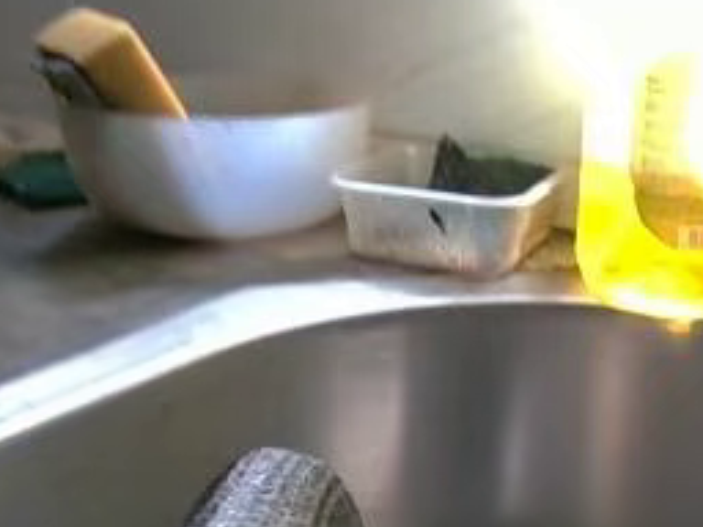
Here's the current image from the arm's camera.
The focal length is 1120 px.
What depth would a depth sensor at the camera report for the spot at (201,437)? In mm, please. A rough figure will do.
383 mm from the camera.
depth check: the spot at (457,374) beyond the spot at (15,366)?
Yes.
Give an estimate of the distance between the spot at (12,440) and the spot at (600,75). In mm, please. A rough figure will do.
The distance is about 248 mm.
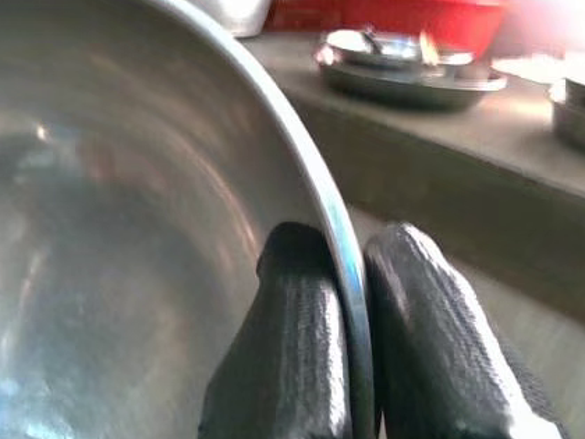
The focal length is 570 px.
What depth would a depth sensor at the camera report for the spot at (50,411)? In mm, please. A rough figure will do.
131 mm from the camera.
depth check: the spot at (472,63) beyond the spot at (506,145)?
Yes.
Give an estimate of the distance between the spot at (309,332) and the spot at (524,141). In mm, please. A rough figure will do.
The distance is about 403 mm.
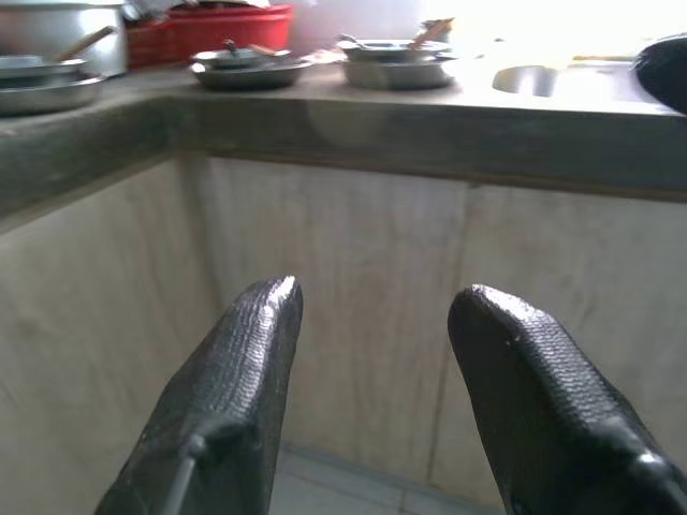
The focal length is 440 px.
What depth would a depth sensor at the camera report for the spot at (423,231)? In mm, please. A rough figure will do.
607 mm from the camera.
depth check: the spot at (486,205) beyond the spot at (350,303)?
No.
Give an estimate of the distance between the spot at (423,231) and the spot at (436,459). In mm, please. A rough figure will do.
The distance is about 504 mm.
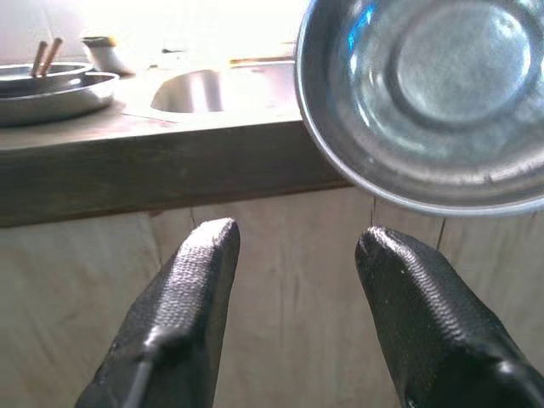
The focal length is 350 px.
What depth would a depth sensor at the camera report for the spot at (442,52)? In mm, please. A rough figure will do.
183 mm from the camera.
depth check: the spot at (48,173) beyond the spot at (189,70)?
No.
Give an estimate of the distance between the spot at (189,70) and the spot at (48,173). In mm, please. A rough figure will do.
The distance is about 538 mm.
